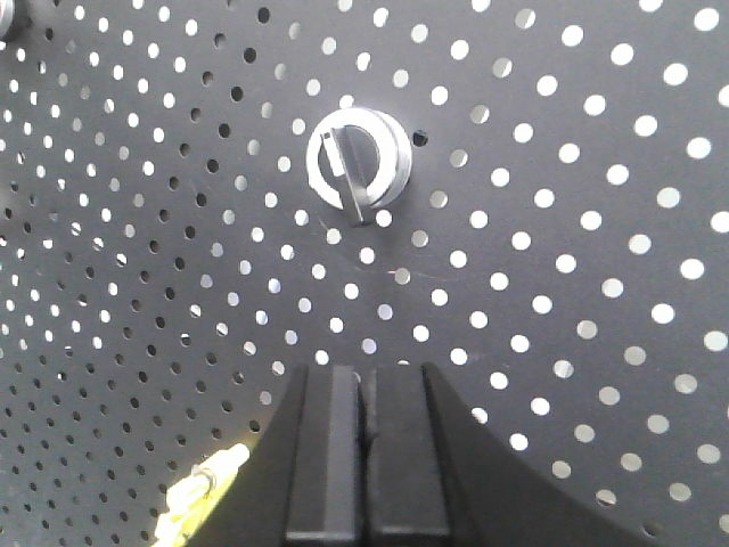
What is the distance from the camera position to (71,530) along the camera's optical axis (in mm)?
326

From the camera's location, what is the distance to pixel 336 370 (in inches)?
4.20

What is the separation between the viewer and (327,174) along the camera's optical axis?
7.95 inches

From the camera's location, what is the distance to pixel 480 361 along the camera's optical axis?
211 mm

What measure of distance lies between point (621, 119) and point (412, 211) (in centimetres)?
7.6

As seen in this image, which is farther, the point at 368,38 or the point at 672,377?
the point at 368,38

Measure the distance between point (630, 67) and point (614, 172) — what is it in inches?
1.28

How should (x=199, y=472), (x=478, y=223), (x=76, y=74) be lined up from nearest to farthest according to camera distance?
(x=478, y=223) → (x=199, y=472) → (x=76, y=74)

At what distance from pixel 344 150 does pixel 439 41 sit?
0.05 m

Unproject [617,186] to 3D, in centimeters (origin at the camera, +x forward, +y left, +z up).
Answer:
(18.5, -8.3, 2.2)

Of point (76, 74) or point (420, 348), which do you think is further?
point (76, 74)

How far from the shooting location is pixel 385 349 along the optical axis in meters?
0.23

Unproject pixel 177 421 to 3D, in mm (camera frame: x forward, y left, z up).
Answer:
(281, 92, -82)

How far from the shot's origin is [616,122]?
18.2 cm

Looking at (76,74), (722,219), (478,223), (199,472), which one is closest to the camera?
(722,219)

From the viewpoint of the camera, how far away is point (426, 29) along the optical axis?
202 mm

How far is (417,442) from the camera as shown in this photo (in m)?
0.09

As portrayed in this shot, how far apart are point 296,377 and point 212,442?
188 millimetres

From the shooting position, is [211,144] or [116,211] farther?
[116,211]

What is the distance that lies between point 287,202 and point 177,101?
7.0 centimetres

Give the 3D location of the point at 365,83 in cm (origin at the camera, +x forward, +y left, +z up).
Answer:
(21.5, -0.1, 6.5)

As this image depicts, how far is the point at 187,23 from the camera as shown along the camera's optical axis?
9.59 inches

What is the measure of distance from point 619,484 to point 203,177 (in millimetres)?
204
